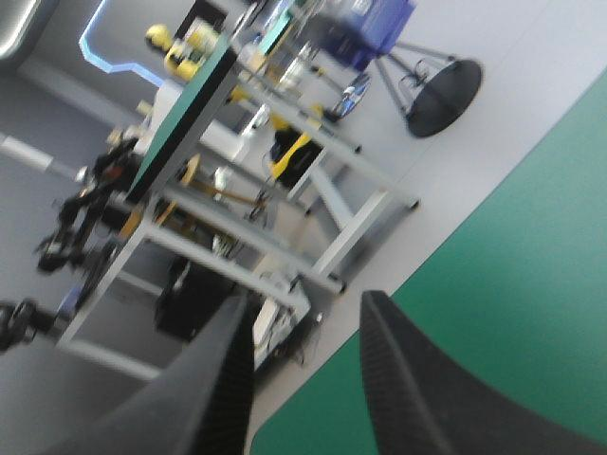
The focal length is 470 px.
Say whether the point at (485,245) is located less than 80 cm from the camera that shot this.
yes

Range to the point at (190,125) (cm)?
240.1 cm

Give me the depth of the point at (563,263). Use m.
0.431 m

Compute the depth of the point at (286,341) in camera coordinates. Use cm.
306.4 cm

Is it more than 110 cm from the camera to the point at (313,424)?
no

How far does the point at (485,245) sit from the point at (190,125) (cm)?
207.5 cm

